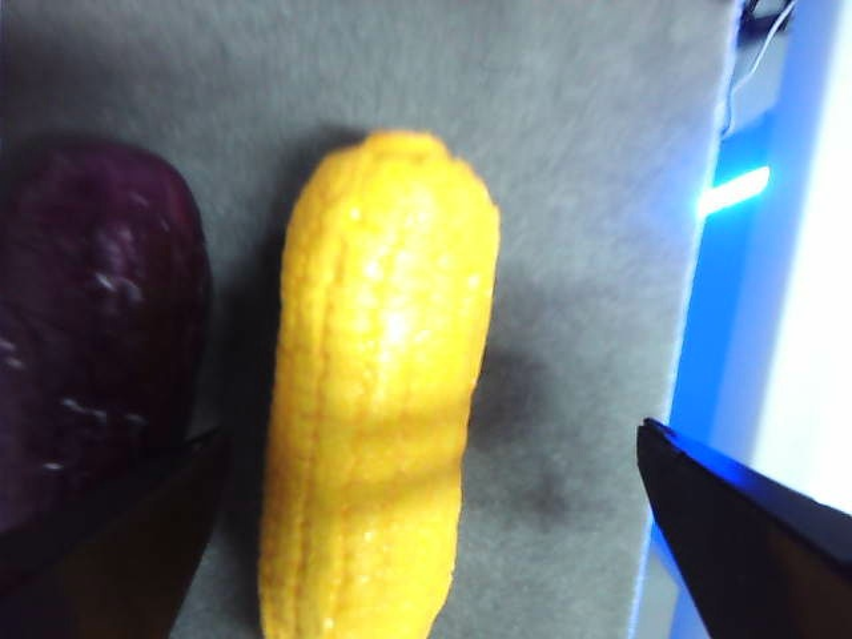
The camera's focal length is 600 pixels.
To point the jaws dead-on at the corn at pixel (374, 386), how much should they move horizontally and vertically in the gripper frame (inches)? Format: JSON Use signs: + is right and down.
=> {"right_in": -0.4, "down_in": -0.8}
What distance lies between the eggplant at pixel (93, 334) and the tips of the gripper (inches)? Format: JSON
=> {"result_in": 2.8}
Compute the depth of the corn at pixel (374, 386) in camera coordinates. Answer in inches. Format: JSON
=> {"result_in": 4.4}
